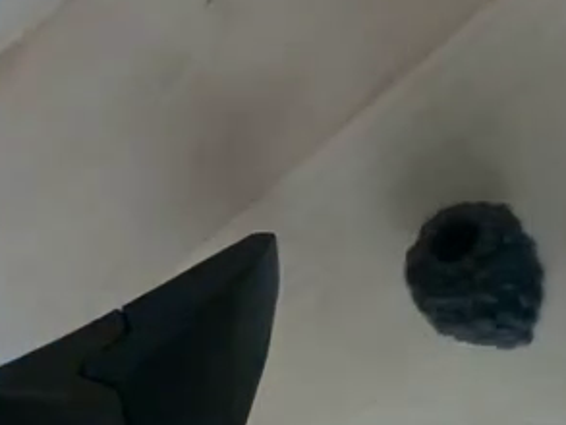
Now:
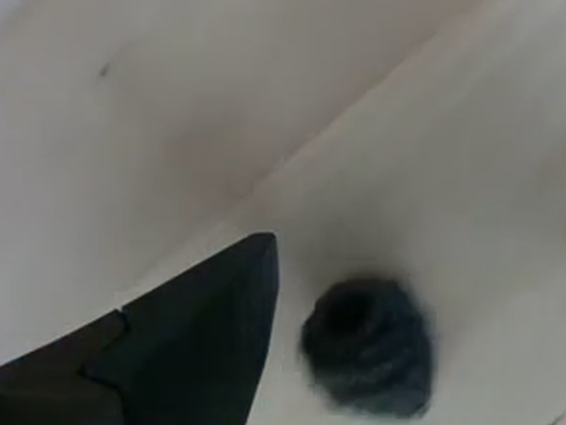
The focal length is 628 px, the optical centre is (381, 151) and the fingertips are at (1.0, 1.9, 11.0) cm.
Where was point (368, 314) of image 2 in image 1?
[477, 239]
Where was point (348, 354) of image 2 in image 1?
[456, 278]
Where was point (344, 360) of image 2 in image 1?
[452, 284]
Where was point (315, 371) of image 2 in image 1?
[420, 297]
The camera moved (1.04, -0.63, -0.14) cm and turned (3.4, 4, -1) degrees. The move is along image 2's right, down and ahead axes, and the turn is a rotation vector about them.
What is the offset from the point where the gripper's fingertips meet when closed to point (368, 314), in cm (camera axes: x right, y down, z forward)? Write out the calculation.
Match in image 1: (477, 239)
Lens distortion: small
Corrected for the turn = (477, 239) rotated by (-3.4, -4, 1) degrees = (431, 278)
Parallax in x = 431 - 368 = 63 px
Pixels from centre = 431 - 381 = 50 px
Depth = (focal length * move right - pixels from centre * move ahead) / parallax = (628 * 1.04 - 50 * (-0.14)) / 63 = (653.12 - (-7)) / 63 = 660.12 / 63 = 10.5 cm
Right of the camera = (x - centre x) * depth / focal length = (368 - 381) * 10.5 / 628 = -0.2 cm
Down from the camera = (y - centre y) * depth / focal length = (314 - 151) * 10.5 / 628 = 2.7 cm
From the fingertips = (right, down, depth) - fingertips = (-0.2, 2.7, 10.5) - (1.0, 1.9, 11.0) = (-1.2, 0.8, -0.5) cm
Between the fingers? yes
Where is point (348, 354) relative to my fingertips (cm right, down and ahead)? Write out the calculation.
Match in image 1: (456, 278)
Lens distortion: small
Corrected for the turn = (456, 278) rotated by (-3.4, -4, 1) degrees = (410, 317)
Parallax in x = 410 - 348 = 62 px
Pixels from centre = 410 - 381 = 29 px
Depth = (focal length * move right - pixels from centre * move ahead) / parallax = (628 * 1.04 - 29 * (-0.14)) / 62 = (653.12 - (-4.06)) / 62 = 657.18 / 62 = 10.6 cm
Right of the camera = (x - centre x) * depth / focal length = (348 - 381) * 10.6 / 628 = -0.6 cm
Down from the camera = (y - centre y) * depth / focal length = (354 - 151) * 10.6 / 628 = 3.4 cm
From the fingertips = (right, down, depth) - fingertips = (-0.6, 3.4, 10.6) - (1.0, 1.9, 11.0) = (-1.6, 1.5, -0.4) cm
Between the fingers? maybe
